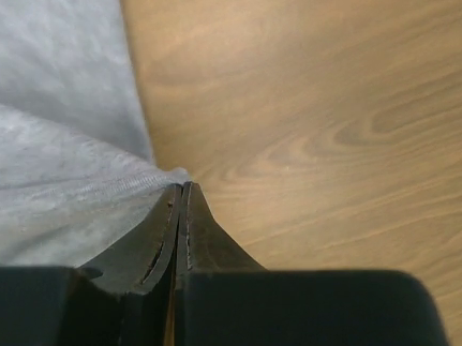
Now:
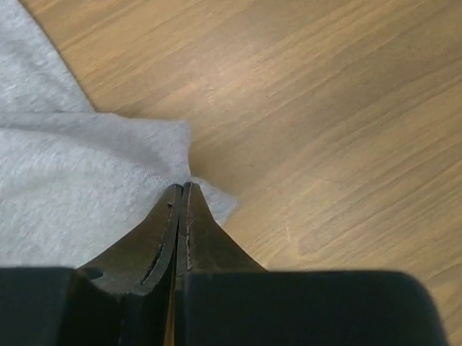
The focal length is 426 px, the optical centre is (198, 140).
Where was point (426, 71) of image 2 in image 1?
out of view
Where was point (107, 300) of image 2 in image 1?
on the gripper
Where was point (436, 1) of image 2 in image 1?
out of view
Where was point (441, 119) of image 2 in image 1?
out of view
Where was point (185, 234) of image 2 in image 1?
on the gripper
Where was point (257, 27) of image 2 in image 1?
out of view
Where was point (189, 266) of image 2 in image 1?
on the gripper
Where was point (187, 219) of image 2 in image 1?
on the gripper
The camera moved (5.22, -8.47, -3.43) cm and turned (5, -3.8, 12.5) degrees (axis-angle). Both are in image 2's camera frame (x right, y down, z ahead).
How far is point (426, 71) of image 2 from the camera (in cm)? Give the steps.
In image 1: out of view, so can't triangulate
Depth ≈ 28.0 cm
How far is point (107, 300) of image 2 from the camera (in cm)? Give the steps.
In image 1: it moves with the camera, so can't triangulate
Depth ≈ 4.3 cm
